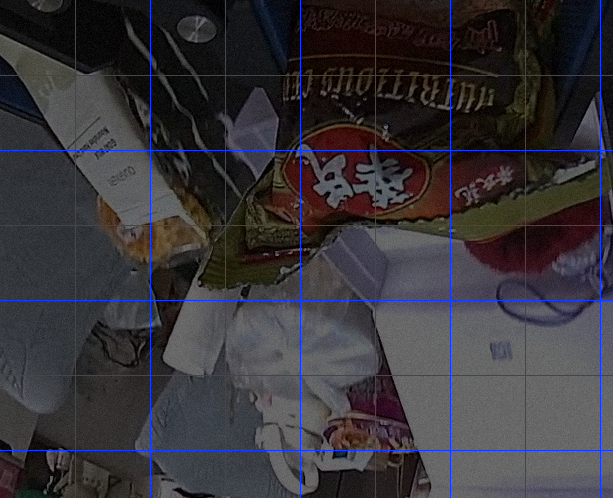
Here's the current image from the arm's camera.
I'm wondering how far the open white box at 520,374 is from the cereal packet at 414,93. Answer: 400 millimeters
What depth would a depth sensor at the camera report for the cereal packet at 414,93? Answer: 86 millimeters
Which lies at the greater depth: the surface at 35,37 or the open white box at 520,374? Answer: The open white box at 520,374
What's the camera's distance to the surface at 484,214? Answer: 92 millimeters
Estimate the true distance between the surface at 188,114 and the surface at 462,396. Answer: 343 millimeters
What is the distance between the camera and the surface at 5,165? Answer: 656 millimeters
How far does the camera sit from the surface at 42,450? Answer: 2435 millimeters
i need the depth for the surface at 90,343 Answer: 2065 millimeters
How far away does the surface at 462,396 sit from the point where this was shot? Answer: 466 millimeters
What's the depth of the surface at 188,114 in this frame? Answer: 424 millimeters
